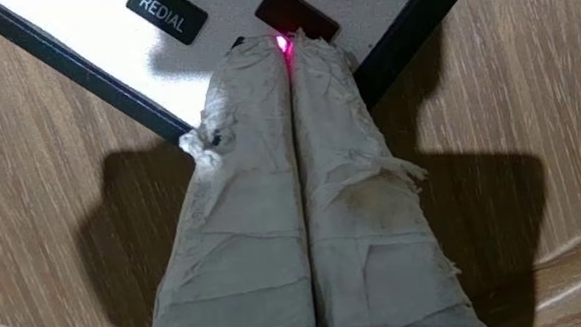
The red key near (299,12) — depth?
12.1 cm
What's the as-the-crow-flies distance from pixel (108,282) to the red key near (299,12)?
9.8 cm
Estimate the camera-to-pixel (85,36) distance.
12.5 cm
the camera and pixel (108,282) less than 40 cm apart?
Yes
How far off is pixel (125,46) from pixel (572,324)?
13.3 cm
